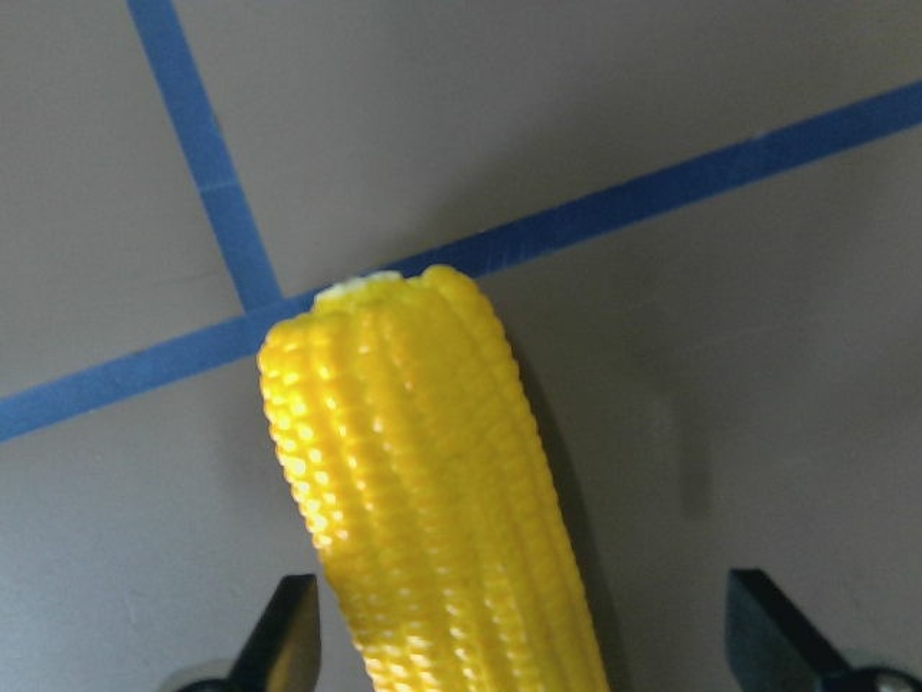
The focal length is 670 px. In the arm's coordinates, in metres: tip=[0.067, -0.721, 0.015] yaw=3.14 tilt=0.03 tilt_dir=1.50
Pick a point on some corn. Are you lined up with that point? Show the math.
Corn: pixel (405, 431)
Spot straight below the gripper: (516, 587)
Offset right in the picture ≈ -0.023 m
Offset up in the picture ≈ 0.048 m
Picture right, in the arm's axes = (cos(yaw), sin(yaw)) = (cos(3.14), sin(3.14)) = (-1.000, 0.002)
Picture up, in the arm's axes = (-sin(yaw), cos(yaw)) = (-0.002, -1.000)
Move = offset right × picture right + offset up × picture up = -0.023 × (-1.000, 0.002) + 0.048 × (-0.002, -1.000) = (0.023, -0.048) m
Goal = tip + move = (0.067, -0.721) + (0.023, -0.048) = (0.090, -0.769) m
Length of the move = √(0.023² + (-0.048)²) = 0.053 m
Lined up (within 0.02 m)? 0.053 ≥ 0.02, so no
